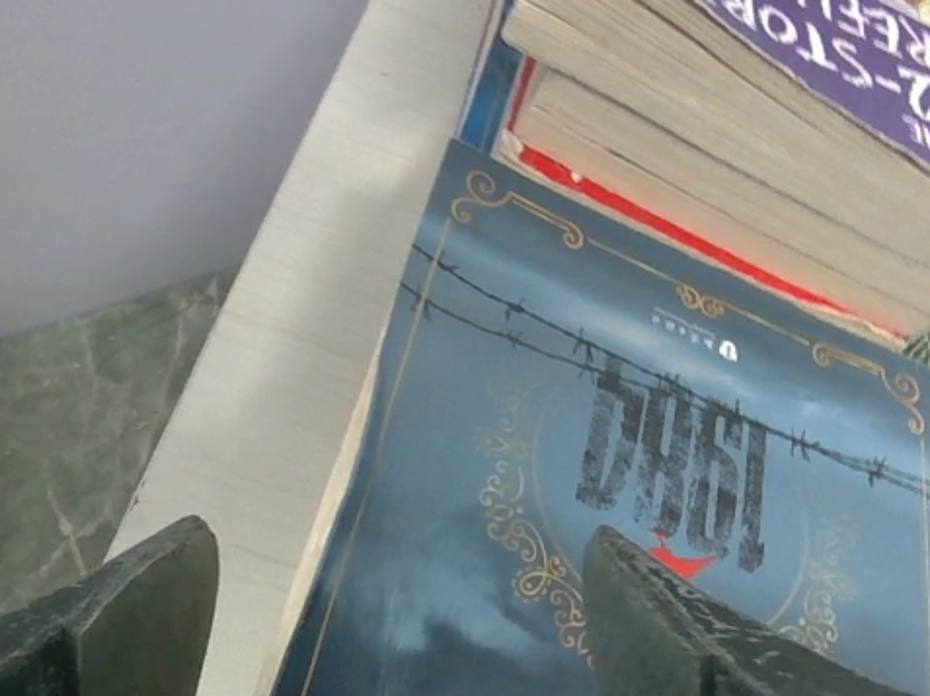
### Straight-line distance, gripper fingertips to the blue cover located at 615,392? No need to be exact. Answer in a sentence.
From the end effector fingertips to the blue cover located at 615,392 it is 7 cm.

